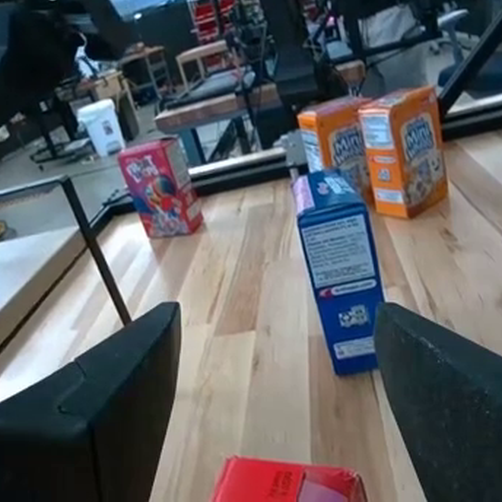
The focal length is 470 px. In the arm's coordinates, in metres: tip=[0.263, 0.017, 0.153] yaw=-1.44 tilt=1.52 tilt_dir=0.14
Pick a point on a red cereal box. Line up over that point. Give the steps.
Red cereal box: at (256, 480)
Spot straight below the gripper: (323, 455)
Offset right in the picture ≈ -0.019 m
Offset up in the picture ≈ -0.005 m
Picture right, in the arm's axes = (cos(yaw), sin(yaw)) = (cos(-1.44), sin(-1.44)) = (0.130, -0.991)
Picture up, in the arm's axes = (-sin(yaw), cos(yaw)) = (0.991, 0.130)
Move = offset right × picture right + offset up × picture up = -0.019 × (0.130, -0.991) + (-0.005) × (0.991, 0.130) = (-0.007, 0.018) m
New position = tip + move = (0.263, 0.017) + (-0.007, 0.018) = (0.256, 0.035) m
Distance to move = √((-0.007)² + 0.018²) = 0.019 m
Lined up before moving (within 0.02 m)? 0.019 < 0.02, so yes
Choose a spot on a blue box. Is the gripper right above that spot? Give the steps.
Blue box: at (333, 222)
Spot straight below the gripper: (323, 455)
Offset right in the picture ≈ 0.031 m
Offset up in the picture ≈ 0.165 m
Picture right, in the arm's axes = (cos(yaw), sin(yaw)) = (cos(-1.44), sin(-1.44)) = (0.130, -0.991)
Picture up, in the arm's axes = (-sin(yaw), cos(yaw)) = (0.991, 0.130)
Move = offset right × picture right + offset up × picture up = 0.031 × (0.130, -0.991) + 0.165 × (0.991, 0.130) = (0.168, -0.009) m
New position = tip + move = (0.263, 0.017) + (0.168, -0.009) = (0.431, 0.008) m
Distance to move = √(0.168² + (-0.009)²) = 0.168 m
Lined up (within 0.02 m)? 0.168 ≥ 0.02, so no
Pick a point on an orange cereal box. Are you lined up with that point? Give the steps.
Orange cereal box: at (402, 127)
Spot straight below the gripper: (323, 455)
Offset right in the picture ≈ 0.138 m
Offset up in the picture ≈ 0.385 m
Picture right, in the arm's axes = (cos(yaw), sin(yaw)) = (cos(-1.44), sin(-1.44)) = (0.130, -0.991)
Picture up, in the arm's axes = (-sin(yaw), cos(yaw)) = (0.991, 0.130)
Move = offset right × picture right + offset up × picture up = 0.138 × (0.130, -0.991) + 0.385 × (0.991, 0.130) = (0.399, -0.087) m
New position = tip + move = (0.263, 0.017) + (0.399, -0.087) = (0.662, -0.070) m
Distance to move = √(0.399² + (-0.087)²) = 0.408 m
Lined up (within 0.02 m)? 0.408 ≥ 0.02, so no
